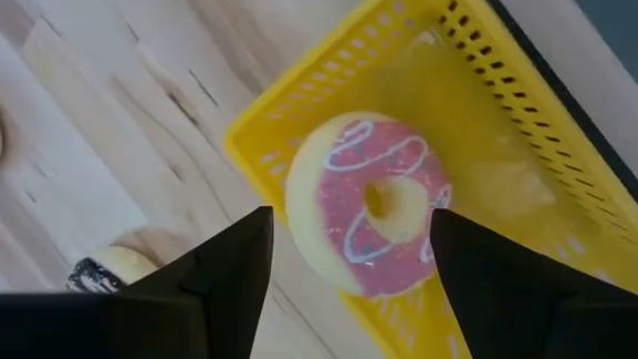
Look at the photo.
How much left-right adjustment before the fingers are lined up with the yellow basket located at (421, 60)? Measure in centimeters.
4.0 cm right

fingertips to the yellow basket, forward component along the tool axis only? Measure in centimeters.
8.8 cm

How far does the hand need to go straight ahead to be even with the pink-iced doughnut located at (367, 187)? Measure in centimeters.
3.7 cm

Where does the pink-iced doughnut located at (367, 187) sit laterally compared with the fingertips? Measure in centimeters.
0.9 cm right

